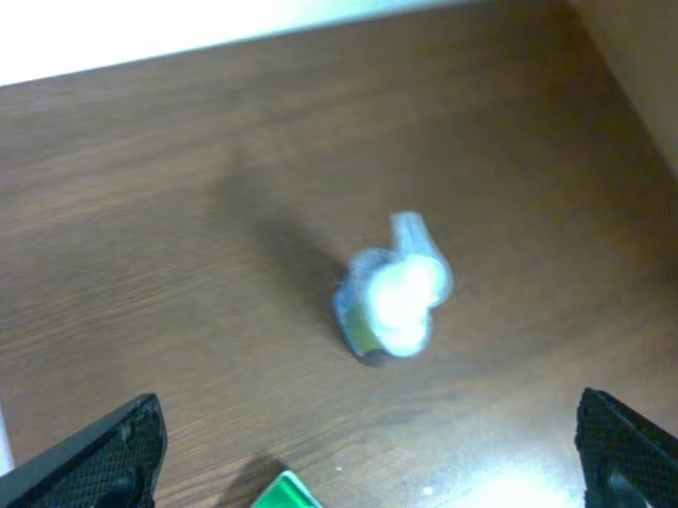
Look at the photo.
Which of these two is further from the camera: the spot at pixel (x=226, y=487), the spot at pixel (x=654, y=404)? Answer: In this photo, of the spot at pixel (x=226, y=487) and the spot at pixel (x=654, y=404), the more distant one is the spot at pixel (x=654, y=404).
Which of these two is further from the camera: the spot at pixel (x=137, y=192), the spot at pixel (x=180, y=469)? Answer: In this photo, of the spot at pixel (x=137, y=192) and the spot at pixel (x=180, y=469), the more distant one is the spot at pixel (x=137, y=192).
Which of these two is further from the camera: the spot at pixel (x=435, y=174), the spot at pixel (x=171, y=378)? Answer: In this photo, of the spot at pixel (x=435, y=174) and the spot at pixel (x=171, y=378), the more distant one is the spot at pixel (x=435, y=174).
I'd like the distance from the camera to the spot at pixel (x=373, y=209). (Unit: mm) Answer: Relative to the camera, the spot at pixel (x=373, y=209) sits at a depth of 457mm.
